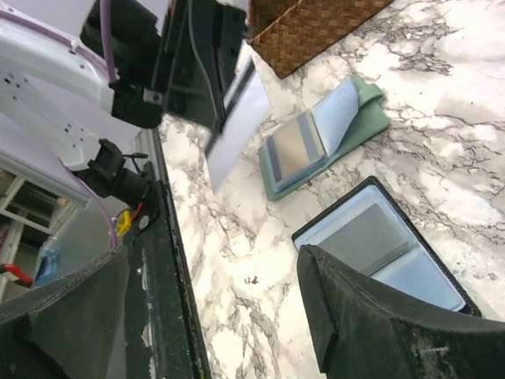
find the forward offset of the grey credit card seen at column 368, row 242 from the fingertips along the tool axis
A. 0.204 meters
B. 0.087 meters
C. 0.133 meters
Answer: B
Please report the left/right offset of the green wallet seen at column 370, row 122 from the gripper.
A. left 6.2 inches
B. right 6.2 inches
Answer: B
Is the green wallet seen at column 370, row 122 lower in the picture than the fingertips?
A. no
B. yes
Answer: A
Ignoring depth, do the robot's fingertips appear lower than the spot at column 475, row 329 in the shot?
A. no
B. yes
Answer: A
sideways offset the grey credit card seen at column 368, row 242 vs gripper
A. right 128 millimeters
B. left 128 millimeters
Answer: A
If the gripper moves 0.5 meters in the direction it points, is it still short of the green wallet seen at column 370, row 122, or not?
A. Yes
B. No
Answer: B
